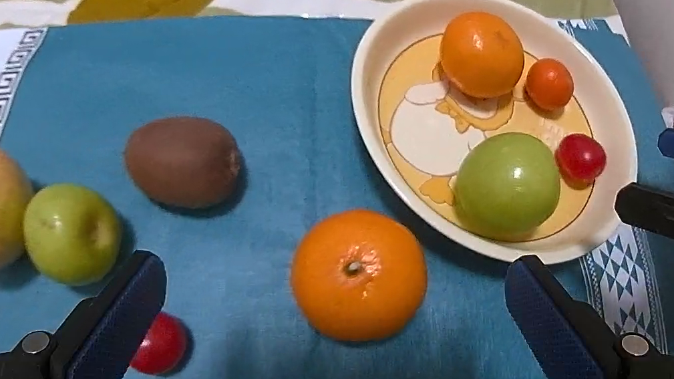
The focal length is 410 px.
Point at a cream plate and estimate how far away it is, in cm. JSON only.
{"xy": [419, 126], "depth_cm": 25.2}
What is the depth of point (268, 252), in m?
0.209
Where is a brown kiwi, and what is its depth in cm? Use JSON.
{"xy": [186, 162], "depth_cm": 19.4}
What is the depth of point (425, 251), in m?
0.217
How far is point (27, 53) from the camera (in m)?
0.260
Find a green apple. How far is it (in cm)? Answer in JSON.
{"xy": [71, 226], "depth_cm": 15.9}
